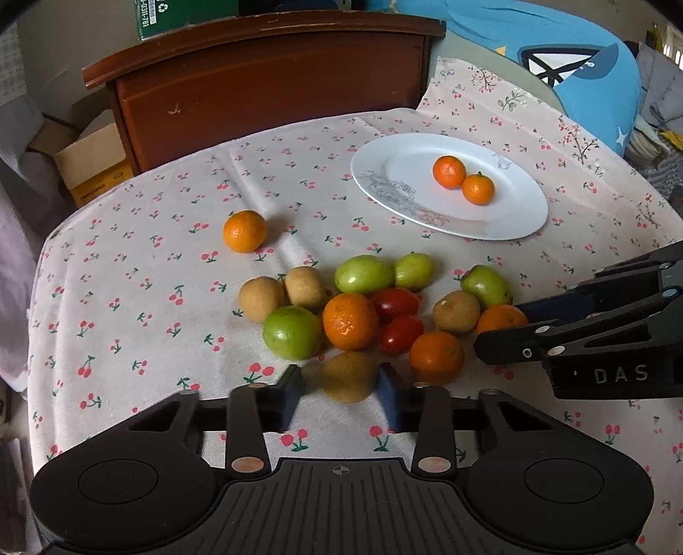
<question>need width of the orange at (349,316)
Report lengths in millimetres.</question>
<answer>29 mm</answer>
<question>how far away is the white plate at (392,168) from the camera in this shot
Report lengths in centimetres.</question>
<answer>30.9 cm</answer>
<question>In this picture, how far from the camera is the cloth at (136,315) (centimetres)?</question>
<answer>19.4 cm</answer>
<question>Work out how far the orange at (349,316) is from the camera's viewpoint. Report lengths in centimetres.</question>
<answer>16.4 cm</answer>
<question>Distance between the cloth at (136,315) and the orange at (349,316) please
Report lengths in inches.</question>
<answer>6.1 in</answer>
